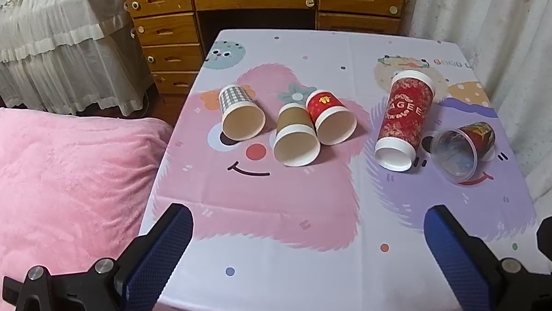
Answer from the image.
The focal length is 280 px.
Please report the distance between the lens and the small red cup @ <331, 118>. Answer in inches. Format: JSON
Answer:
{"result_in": 18.2}
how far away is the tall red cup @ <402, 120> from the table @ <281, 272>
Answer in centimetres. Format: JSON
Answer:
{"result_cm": 29.8}
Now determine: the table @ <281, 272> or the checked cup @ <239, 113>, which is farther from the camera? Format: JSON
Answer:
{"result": "checked cup"}
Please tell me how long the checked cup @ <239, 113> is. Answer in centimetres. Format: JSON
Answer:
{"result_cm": 10.2}
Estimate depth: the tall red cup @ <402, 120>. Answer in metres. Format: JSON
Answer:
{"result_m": 0.446}
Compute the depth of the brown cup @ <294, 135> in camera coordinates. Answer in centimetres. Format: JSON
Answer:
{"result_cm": 43.3}
